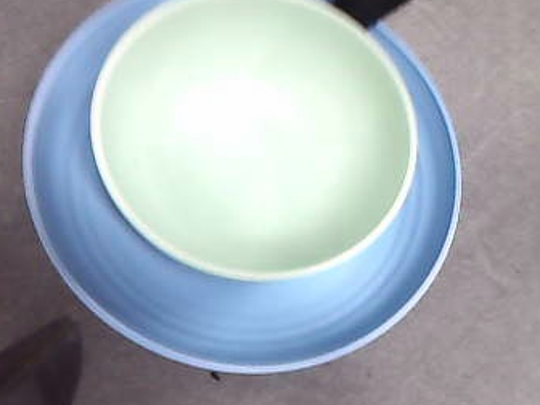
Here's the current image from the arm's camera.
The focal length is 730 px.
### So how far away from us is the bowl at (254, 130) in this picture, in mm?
Around 359 millimetres.

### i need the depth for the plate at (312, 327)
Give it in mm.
Maybe 324 millimetres.

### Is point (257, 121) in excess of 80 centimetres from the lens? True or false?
False

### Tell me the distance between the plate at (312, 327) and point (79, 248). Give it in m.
Close to 0.103 metres.

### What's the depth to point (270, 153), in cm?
Approximately 35.6 centimetres.

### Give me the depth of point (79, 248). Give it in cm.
The depth is 30.8 centimetres.

